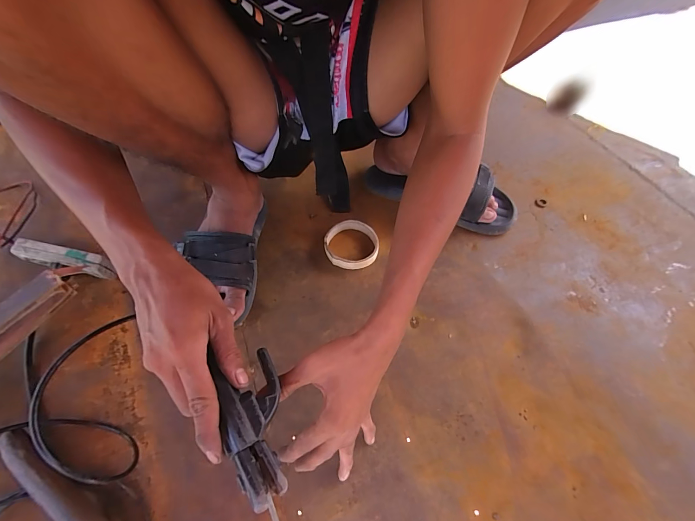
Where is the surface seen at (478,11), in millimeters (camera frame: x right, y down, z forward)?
(93, -178, 236)

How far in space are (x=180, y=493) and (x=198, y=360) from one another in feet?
0.701

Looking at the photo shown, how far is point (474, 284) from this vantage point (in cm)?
50.7

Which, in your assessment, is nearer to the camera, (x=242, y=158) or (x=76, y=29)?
(x=76, y=29)

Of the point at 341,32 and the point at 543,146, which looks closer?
the point at 341,32

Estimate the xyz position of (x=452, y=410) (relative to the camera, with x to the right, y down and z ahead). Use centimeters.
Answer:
(13.0, 18.5, 40.8)

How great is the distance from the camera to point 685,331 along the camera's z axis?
0.467 metres

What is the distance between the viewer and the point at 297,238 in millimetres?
565

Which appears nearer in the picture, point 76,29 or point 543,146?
point 76,29

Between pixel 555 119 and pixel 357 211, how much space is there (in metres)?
0.494

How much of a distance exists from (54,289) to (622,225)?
85.5cm

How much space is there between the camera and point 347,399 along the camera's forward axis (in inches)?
12.11

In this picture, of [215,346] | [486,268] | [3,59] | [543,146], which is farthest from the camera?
[543,146]

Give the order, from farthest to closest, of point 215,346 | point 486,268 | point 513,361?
point 486,268 > point 513,361 > point 215,346

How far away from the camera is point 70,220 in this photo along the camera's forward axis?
573 millimetres

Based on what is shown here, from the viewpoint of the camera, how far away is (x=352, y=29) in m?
0.371

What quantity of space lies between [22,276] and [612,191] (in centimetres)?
100.6

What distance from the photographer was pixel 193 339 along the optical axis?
0.264 meters

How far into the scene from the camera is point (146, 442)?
1.288 feet

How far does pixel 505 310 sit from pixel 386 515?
301mm

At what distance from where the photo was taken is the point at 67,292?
16.26 inches

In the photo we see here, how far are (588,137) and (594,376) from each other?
51.9 centimetres

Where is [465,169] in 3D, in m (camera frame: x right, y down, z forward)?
(0.119, -0.092, 0.333)
